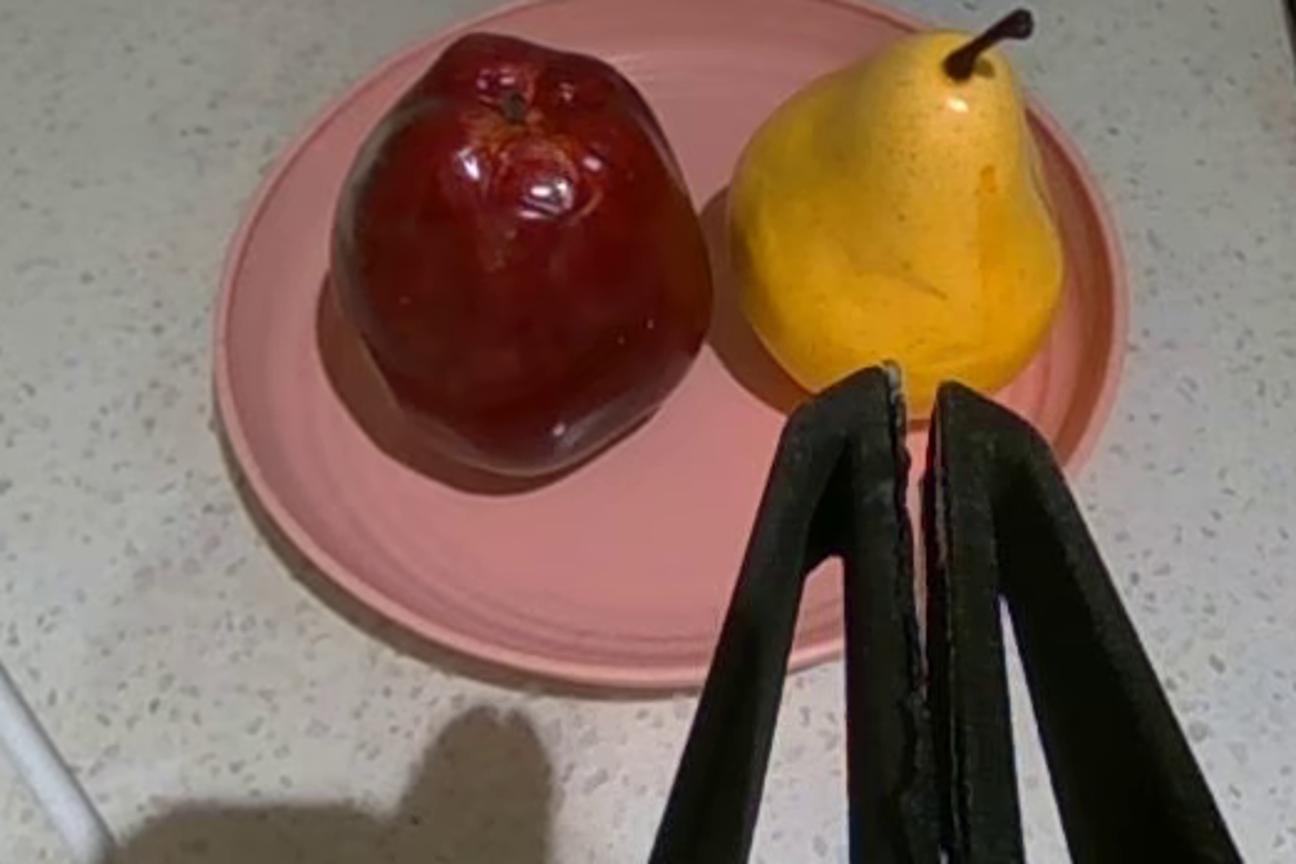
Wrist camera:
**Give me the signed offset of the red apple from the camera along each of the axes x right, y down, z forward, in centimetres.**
-3.5, -4.8, 26.1

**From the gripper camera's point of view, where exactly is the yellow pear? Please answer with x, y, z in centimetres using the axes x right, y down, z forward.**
2.7, -5.4, 27.9

